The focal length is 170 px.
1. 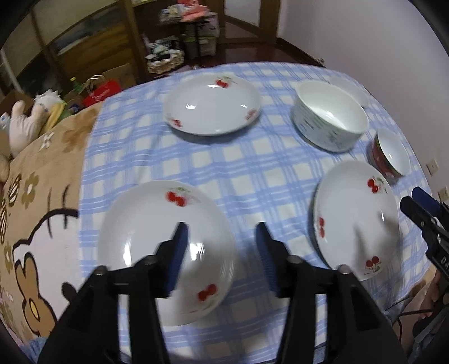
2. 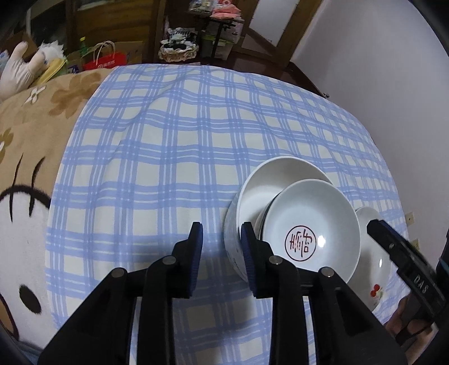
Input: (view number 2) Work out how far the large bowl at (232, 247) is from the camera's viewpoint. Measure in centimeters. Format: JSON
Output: {"estimate_cm": 13.8}
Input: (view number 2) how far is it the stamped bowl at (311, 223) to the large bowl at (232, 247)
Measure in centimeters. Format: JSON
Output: {"estimate_cm": 9.6}
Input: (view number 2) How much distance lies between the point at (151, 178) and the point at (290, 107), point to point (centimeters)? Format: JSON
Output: {"estimate_cm": 31.2}
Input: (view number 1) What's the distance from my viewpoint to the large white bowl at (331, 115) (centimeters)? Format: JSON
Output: {"estimate_cm": 30.0}
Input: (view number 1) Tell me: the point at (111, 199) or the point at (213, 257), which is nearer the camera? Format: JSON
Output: {"estimate": "point at (213, 257)"}
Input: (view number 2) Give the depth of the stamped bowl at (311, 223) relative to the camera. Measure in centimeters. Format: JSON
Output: {"estimate_cm": 17.1}
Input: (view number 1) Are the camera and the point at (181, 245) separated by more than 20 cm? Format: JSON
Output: {"estimate": false}
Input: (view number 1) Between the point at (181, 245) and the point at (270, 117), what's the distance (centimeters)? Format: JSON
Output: {"estimate_cm": 28.0}
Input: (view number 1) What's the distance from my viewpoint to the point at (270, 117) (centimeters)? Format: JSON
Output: {"estimate_cm": 29.7}
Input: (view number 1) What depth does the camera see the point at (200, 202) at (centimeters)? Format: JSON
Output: {"estimate_cm": 21.9}
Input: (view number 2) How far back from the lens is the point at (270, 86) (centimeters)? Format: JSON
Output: {"estimate_cm": 35.3}
